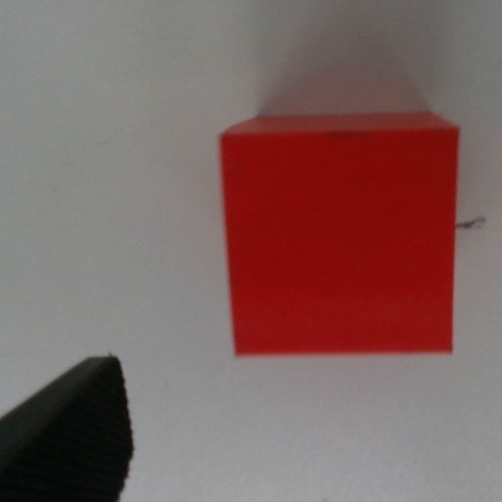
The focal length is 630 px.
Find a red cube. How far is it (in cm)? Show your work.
Position in the image: (339, 239)
Endpoints: (226, 235), (453, 232)
Size in the image = √((453 − 226)² + (235 − 232)²) = 227 px
Physical size ≈ 4.8 cm
Depth = focal length × physical size ÷ size in the image = 630 × 4.8 ÷ 227 = 13.3 cm
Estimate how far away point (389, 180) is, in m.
0.130
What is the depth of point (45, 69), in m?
0.175
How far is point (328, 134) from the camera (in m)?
0.128
